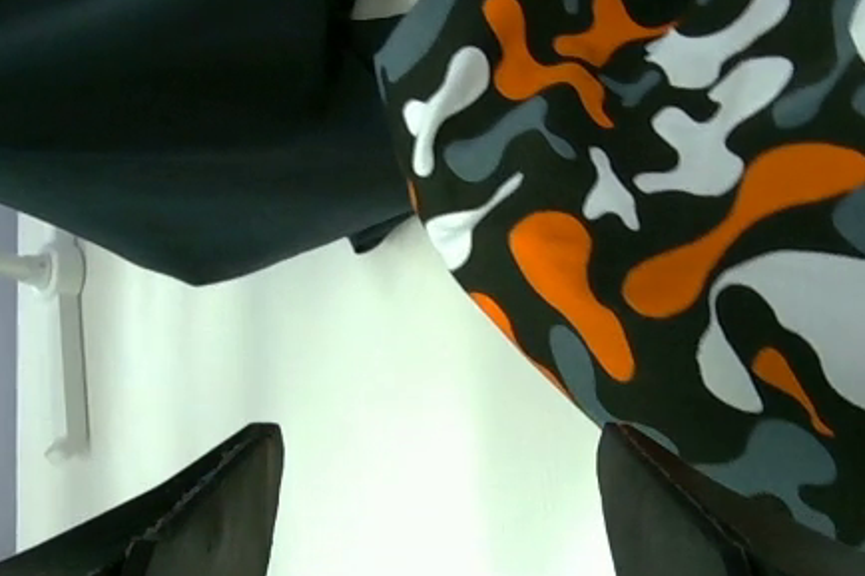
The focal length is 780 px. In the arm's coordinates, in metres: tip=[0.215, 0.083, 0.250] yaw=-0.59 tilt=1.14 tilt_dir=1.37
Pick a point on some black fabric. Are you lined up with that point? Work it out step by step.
Black fabric: at (100, 36)
Where the gripper would land if it went straight down: (804, 431)
Error right in the image ≈ -0.216 m
Error up in the image ≈ 0.172 m
Image right, in the arm's axes = (cos(yaw), sin(yaw)) = (cos(-0.59), sin(-0.59)) = (0.831, -0.556)
Image up, in the arm's axes = (-sin(yaw), cos(yaw)) = (0.556, 0.831)
Move = error right × image right + error up × image up = -0.216 × (0.831, -0.556) + 0.172 × (0.556, 0.831) = (-0.084, 0.263) m
Target = tip + move = (0.215, 0.083) + (-0.084, 0.263) = (0.131, 0.346) m
Distance to move = √((-0.084)² + 0.263²) = 0.276 m
Lined up (within 0.02 m)? 0.276 ≥ 0.02, so no
